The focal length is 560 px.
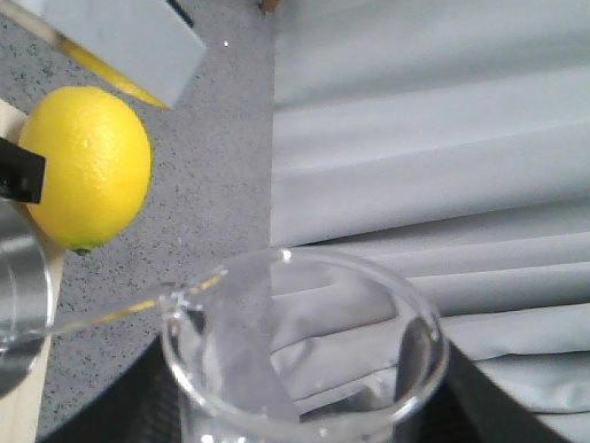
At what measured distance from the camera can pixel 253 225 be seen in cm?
62.1

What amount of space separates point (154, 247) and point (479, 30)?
468 millimetres

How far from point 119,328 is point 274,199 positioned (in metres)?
0.324

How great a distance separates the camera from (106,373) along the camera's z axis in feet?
1.238

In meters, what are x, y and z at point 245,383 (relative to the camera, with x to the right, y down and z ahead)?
(-0.011, 0.036, 0.126)

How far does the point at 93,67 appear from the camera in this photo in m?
0.137

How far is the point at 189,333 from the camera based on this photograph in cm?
11.1

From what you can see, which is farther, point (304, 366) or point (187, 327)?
point (304, 366)

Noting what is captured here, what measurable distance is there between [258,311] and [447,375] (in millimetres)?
47

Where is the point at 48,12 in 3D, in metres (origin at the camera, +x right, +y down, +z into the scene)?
(-0.048, -0.041, 0.110)

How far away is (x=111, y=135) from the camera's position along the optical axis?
0.924 feet

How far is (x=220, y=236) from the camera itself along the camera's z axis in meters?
0.539

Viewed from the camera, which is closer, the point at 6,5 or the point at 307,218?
the point at 6,5

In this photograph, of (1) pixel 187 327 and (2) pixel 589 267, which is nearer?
(1) pixel 187 327

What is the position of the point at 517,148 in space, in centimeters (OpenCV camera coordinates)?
(23.6, -7.8, 59.5)

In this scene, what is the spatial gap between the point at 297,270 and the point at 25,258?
8.2 cm

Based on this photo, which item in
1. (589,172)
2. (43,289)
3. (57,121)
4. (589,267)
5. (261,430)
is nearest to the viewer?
(261,430)

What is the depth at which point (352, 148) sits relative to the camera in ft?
2.254

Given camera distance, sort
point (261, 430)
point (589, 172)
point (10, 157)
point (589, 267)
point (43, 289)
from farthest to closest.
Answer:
point (589, 172)
point (589, 267)
point (10, 157)
point (43, 289)
point (261, 430)

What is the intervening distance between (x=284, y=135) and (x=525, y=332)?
14.45 inches

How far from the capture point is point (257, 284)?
12.3 cm

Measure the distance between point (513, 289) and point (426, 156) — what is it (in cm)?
17.5

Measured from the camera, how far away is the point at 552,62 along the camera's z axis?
657 millimetres
